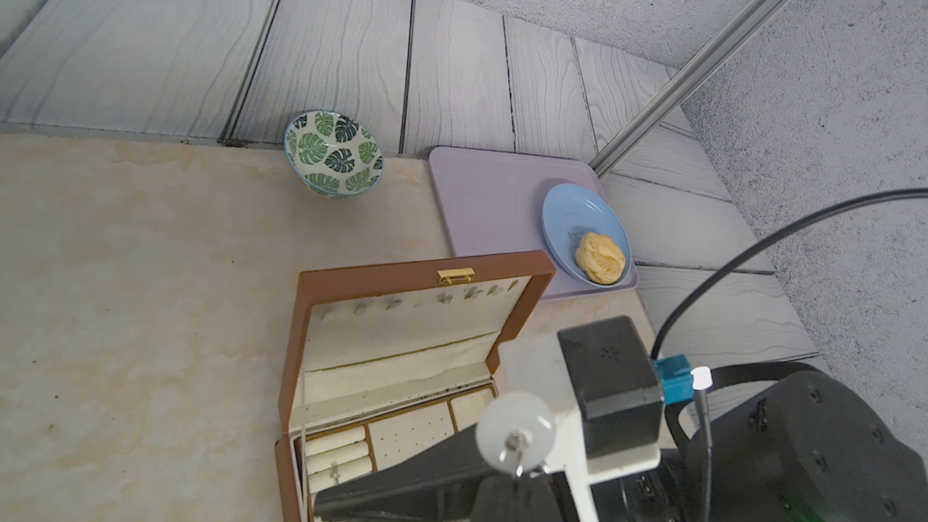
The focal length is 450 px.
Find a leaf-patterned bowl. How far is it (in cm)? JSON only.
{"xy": [330, 148], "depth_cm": 62.1}
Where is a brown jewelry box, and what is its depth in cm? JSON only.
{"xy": [398, 333], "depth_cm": 41.9}
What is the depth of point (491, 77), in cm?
66.7
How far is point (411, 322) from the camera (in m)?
0.418
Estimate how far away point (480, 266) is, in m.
0.397
